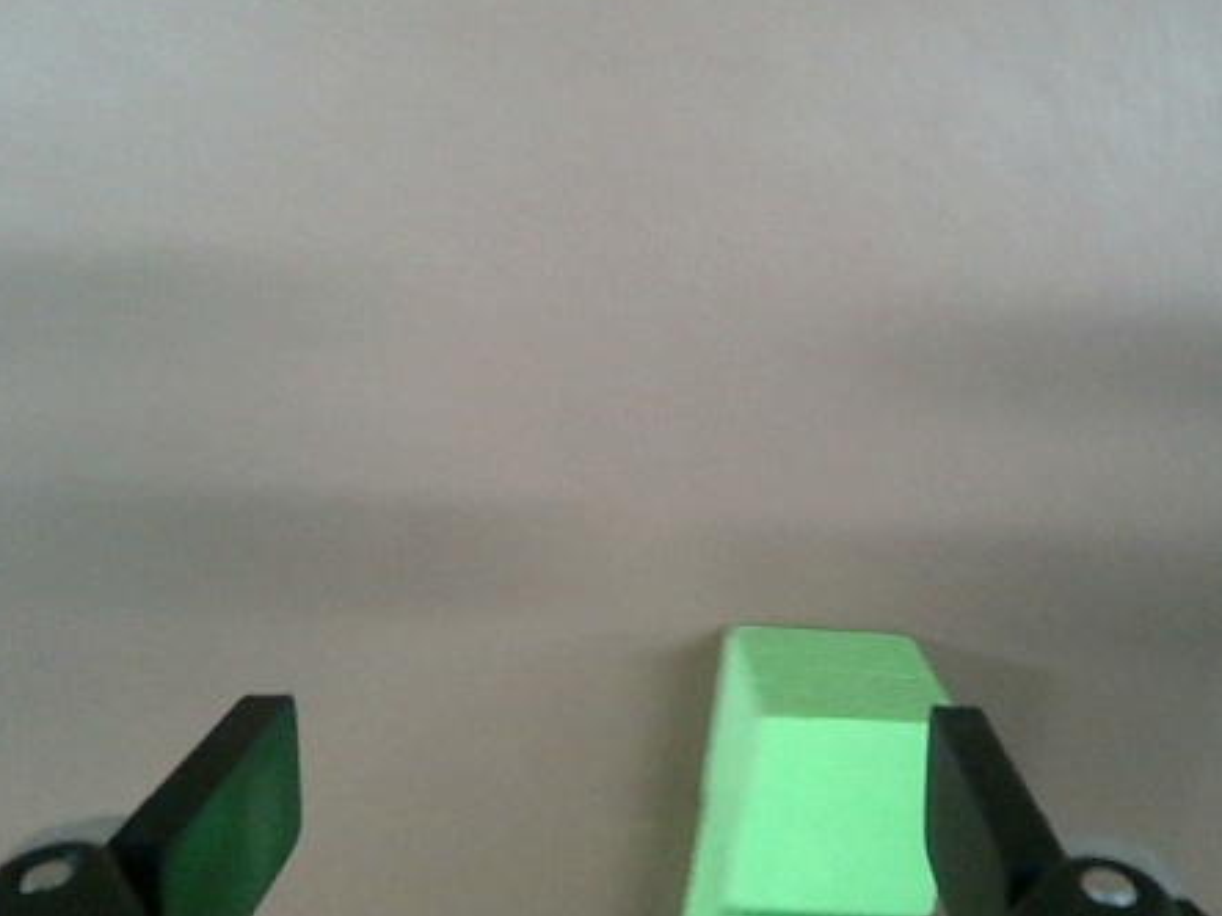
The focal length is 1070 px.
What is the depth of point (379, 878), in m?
0.35
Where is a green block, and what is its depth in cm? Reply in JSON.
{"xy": [823, 713], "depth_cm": 28.6}
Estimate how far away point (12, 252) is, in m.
0.31
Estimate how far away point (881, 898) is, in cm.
28.9
